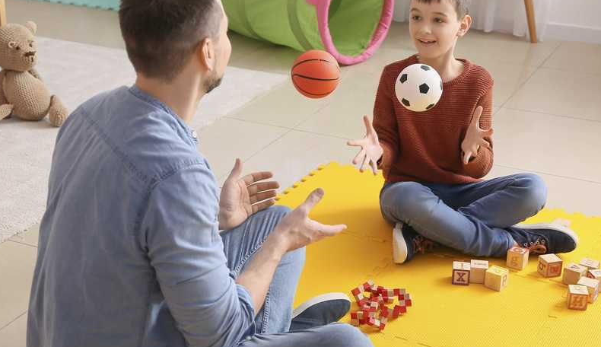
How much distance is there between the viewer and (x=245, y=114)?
3.43 meters

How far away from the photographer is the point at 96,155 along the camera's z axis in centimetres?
125

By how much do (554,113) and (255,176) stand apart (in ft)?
6.50

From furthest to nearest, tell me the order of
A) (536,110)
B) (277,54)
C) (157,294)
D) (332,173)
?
(277,54)
(536,110)
(332,173)
(157,294)

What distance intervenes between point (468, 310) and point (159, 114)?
1092 millimetres

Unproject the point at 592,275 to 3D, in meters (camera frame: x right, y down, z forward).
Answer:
(0.74, 0.26, 2.16)

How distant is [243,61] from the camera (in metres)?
4.16

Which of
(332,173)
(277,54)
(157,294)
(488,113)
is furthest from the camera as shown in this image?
(277,54)

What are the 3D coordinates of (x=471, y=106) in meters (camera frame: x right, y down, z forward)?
(0.46, -0.18, 2.32)

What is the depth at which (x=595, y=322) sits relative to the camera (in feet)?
6.64

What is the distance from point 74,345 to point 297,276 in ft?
2.13

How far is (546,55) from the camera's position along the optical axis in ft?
14.4

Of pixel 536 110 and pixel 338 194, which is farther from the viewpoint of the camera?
pixel 536 110

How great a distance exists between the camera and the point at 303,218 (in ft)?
4.93

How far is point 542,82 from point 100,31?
2340 millimetres

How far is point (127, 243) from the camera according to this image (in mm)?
1228

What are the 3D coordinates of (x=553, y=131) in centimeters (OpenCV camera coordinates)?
(99, -17, 335)

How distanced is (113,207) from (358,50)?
315 centimetres

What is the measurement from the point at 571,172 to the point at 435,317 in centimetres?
116

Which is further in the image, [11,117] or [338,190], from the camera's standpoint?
[11,117]

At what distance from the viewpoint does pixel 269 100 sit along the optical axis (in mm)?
3602

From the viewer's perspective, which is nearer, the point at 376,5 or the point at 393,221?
the point at 393,221

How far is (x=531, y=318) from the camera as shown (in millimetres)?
2041
